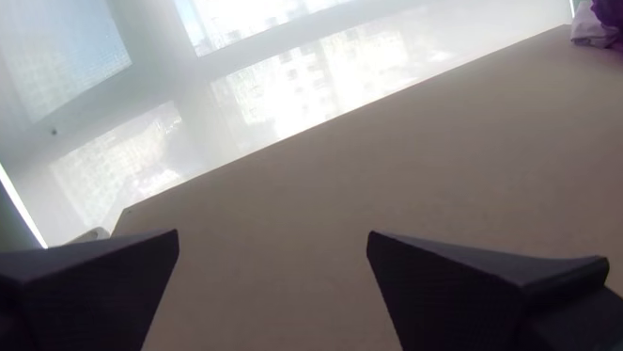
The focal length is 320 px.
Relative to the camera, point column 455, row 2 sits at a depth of 69.2 cm.
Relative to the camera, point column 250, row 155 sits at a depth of 49.1 cm.
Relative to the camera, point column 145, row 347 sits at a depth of 21.4 cm.
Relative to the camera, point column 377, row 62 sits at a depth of 69.9 cm.
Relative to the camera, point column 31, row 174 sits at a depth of 57.6 cm.
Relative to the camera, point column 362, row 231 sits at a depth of 27.4 cm.
